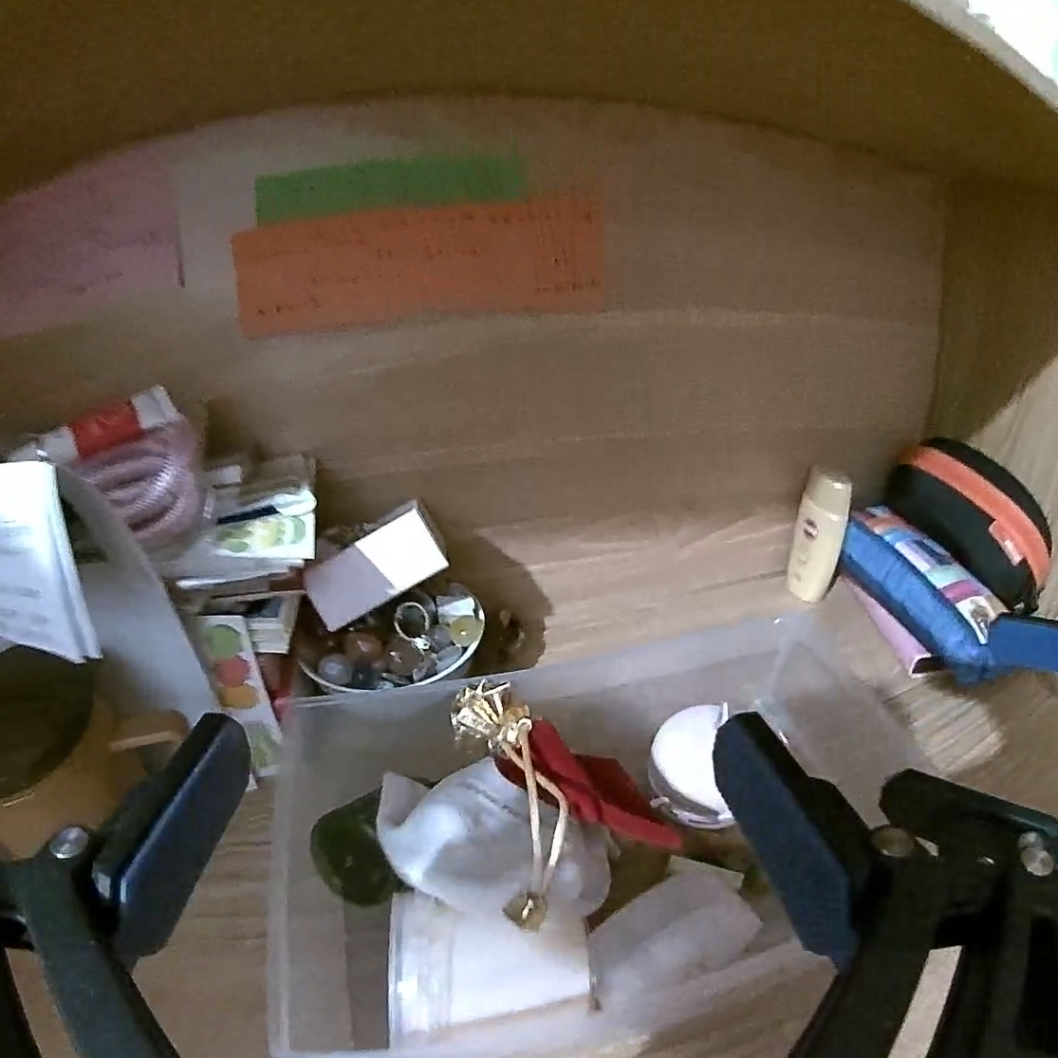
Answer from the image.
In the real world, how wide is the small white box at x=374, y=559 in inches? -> roughly 1.3 inches
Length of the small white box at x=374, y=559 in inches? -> roughly 2.9 inches
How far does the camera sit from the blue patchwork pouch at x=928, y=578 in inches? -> roughly 12.2 inches
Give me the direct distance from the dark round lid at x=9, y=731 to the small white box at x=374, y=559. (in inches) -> roughly 7.6 inches
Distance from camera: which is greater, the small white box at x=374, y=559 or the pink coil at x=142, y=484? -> the small white box
